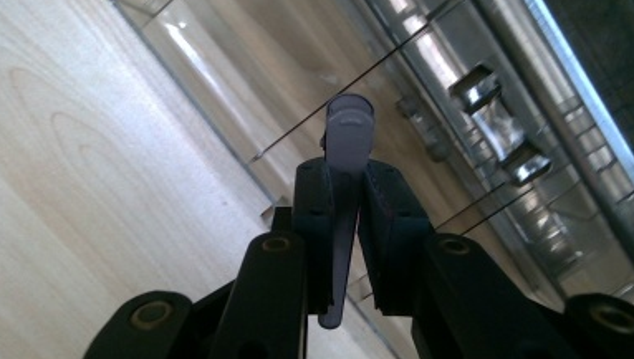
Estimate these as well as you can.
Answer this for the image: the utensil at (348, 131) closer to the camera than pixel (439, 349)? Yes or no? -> no
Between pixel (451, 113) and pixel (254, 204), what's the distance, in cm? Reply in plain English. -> ~11.4 cm
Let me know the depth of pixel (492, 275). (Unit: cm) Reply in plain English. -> About 6.3 cm.
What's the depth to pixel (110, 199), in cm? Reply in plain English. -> I'd estimate 19.4 cm.
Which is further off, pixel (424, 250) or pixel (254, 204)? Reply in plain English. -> Pixel (254, 204) lies farther out.
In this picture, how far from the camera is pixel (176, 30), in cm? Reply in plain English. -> Estimated at 18.0 cm.
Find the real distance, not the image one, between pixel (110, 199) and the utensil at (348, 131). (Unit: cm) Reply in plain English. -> It's about 16.2 cm.
